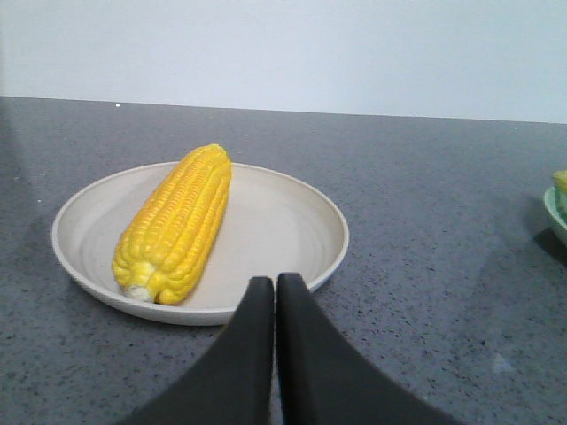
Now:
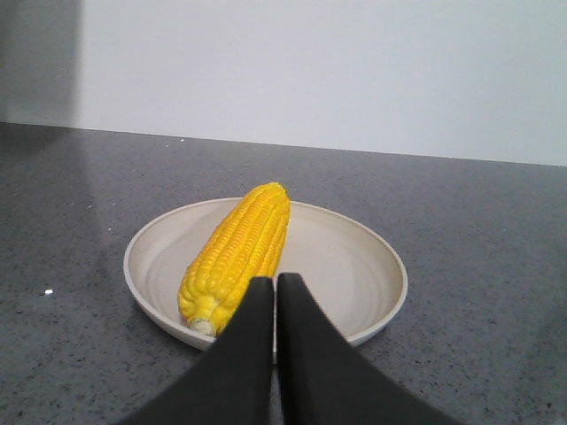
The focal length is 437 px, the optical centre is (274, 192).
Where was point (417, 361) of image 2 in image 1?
[360, 311]
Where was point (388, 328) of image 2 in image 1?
[331, 281]
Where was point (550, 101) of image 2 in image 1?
[485, 57]
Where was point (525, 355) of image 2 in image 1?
[461, 298]
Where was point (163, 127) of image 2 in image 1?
[97, 92]
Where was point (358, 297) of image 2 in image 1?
[302, 254]
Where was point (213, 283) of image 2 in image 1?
[147, 248]
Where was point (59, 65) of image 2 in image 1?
out of view
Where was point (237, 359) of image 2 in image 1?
on the gripper
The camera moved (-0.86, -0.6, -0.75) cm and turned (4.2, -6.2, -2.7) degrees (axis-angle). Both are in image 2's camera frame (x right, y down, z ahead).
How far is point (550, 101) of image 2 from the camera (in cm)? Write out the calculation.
In image 1: (485, 57)
Lens distortion: small
Corrected for the turn = (485, 57) rotated by (-4.2, 6.2, 2.7) degrees = (548, 96)
Disparity in y = 96 - 101 = -5 px, too small to triangulate
Estimated depth ≈ 65.8 cm
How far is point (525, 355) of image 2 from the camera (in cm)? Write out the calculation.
In image 1: (461, 298)
Lens distortion: small
Corrected for the turn = (461, 298) rotated by (-4.2, 6.2, 2.7) degrees = (518, 350)
Disparity in x = 518 - 525 = -7 px, too small to triangulate
Estimated depth ≈ 27.7 cm
